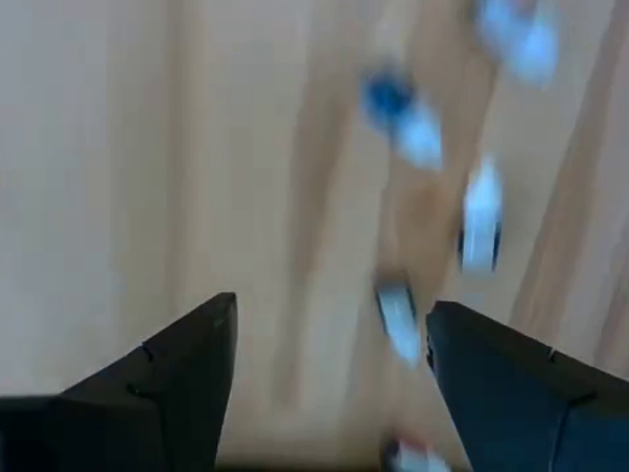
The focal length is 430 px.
i need the depth for point (401, 97) -> 19.8 centimeters or so.
What's the z-distance of point (176, 22) from the camera? -> 18.0 centimeters or so.
Of point (180, 45) and point (13, 303), which one is farther from the camera? -> Point (13, 303) is further away.
Tell me how far into the scene point (478, 87) sits, measured from the camera. -> The camera is 20.2 centimeters from point (478, 87).
Please determine how far apart point (478, 87) and point (599, 46) are. -> 5.8 centimeters
